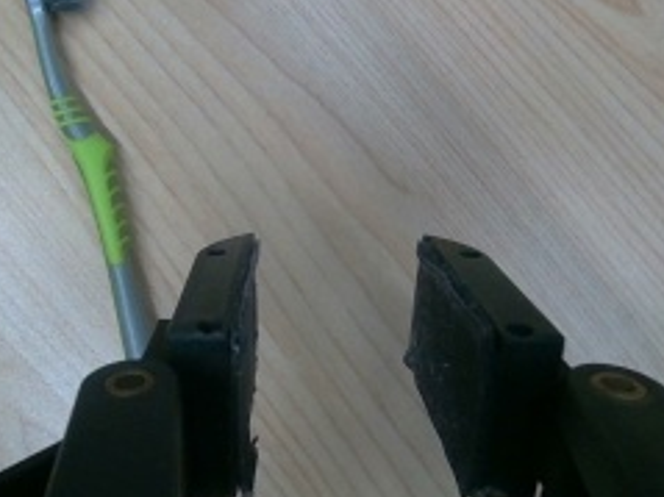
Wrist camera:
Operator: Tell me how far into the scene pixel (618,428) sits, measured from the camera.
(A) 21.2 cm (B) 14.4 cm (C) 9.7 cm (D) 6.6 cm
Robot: D
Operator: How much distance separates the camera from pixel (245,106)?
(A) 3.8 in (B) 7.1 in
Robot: B
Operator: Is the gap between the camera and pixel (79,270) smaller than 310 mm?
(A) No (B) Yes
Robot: B
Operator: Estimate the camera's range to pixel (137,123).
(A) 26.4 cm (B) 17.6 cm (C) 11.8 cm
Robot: B
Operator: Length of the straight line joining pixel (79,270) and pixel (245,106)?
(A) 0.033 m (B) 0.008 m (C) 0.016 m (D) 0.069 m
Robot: D
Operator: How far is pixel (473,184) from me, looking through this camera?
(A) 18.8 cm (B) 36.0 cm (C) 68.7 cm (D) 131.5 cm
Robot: A
